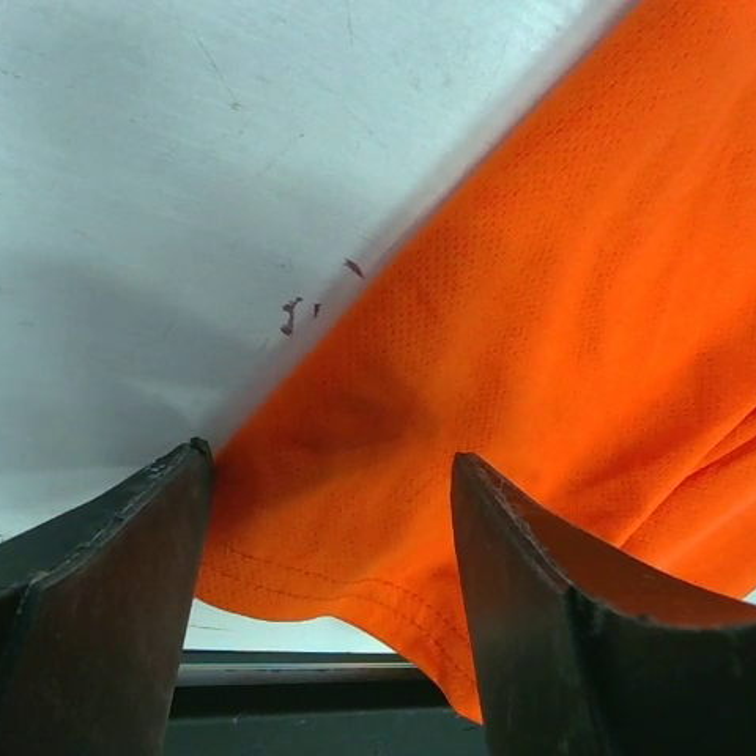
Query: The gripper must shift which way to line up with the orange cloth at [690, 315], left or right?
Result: right
